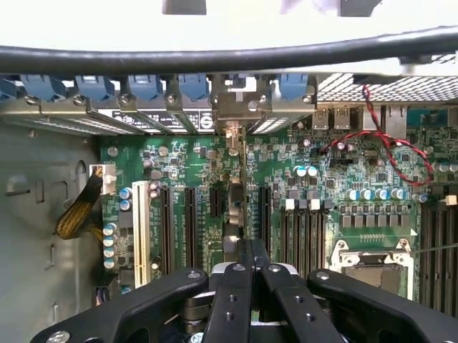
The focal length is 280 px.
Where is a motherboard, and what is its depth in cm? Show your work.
Position in the image: (336, 210)
Edges: (103, 205), (426, 205)
Size in pixels = 426 - 103 = 323 px
Physical size ≈ 27.7 cm
Distance = focal length · physical size / size in pixels = 280 · 27.7 / 323 = 24.0 cm
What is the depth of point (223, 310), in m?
0.082
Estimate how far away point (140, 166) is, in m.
0.235
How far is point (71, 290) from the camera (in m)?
0.201
